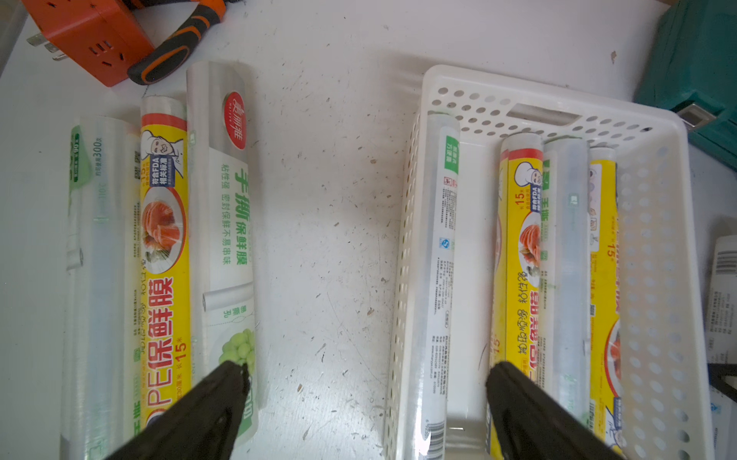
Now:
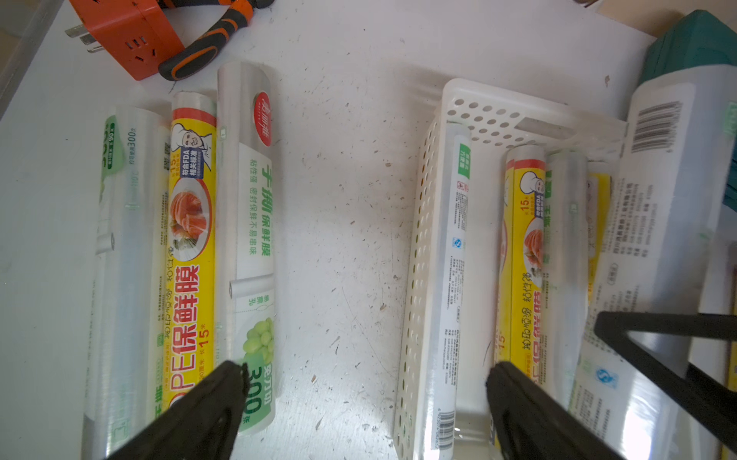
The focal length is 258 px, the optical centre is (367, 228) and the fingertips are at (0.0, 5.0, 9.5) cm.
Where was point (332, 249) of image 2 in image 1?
[315, 253]
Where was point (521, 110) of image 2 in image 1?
[512, 97]
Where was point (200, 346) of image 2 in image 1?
[177, 360]
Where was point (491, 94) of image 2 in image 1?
[478, 80]
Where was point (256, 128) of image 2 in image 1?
[228, 131]
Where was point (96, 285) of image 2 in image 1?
[67, 301]
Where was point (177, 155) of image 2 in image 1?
[146, 163]
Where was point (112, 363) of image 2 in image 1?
[85, 382]
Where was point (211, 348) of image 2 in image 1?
[188, 362]
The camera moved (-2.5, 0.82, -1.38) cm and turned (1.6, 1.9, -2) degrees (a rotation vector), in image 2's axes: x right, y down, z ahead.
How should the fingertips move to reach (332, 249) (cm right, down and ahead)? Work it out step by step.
Match in image 1: (315, 253)
Lens distortion: small
Corrected for the turn = (315, 253) rotated by (-1.6, -1.9, 2) degrees = (305, 259)
Shift in x = 305 - 332 = -27 px
Pixels from centre = 305 - 367 = -62 px
Depth = (focal length * move right - pixels from centre * move ahead) / shift = (258 * (-2.5) - (-62) * (-1.38)) / (-27) = (-645 - 85.56) / (-27) = -730.56 / (-27) = 27.1 cm
Right of the camera = (x - centre x) * depth / focal length = (332 - 367) * 27.1 / 258 = -3.7 cm
Down from the camera = (y - centre y) * depth / focal length = (249 - 228) * 27.1 / 258 = 2.2 cm
Offset = (right, down, depth) - fingertips = (-3.7, 2.2, 27.1) - (0.0, 5.0, 9.5) = (-3.7, -2.8, 17.6) cm
Between the fingers? no
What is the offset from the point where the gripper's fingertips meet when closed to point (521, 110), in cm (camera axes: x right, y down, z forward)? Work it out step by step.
Match in image 1: (512, 97)
Lens distortion: small
Corrected for the turn = (512, 97) rotated by (-1.6, -1.9, 2) degrees = (503, 113)
Shift in x = 503 - 521 = -18 px
Pixels from centre = 503 - 367 = 136 px
Depth = (focal length * move right - pixels from centre * move ahead) / shift = (258 * (-2.5) - 136 * (-1.38)) / (-18) = (-645 - (-187.68)) / (-18) = -457.32 / (-18) = 25.4 cm
Right of the camera ≈ 15.2 cm
Down from the camera ≈ -10.9 cm
Offset = (right, down, depth) - fingertips = (15.2, -10.9, 25.4) - (0.0, 5.0, 9.5) = (15.2, -15.9, 15.9) cm
Between the fingers? no
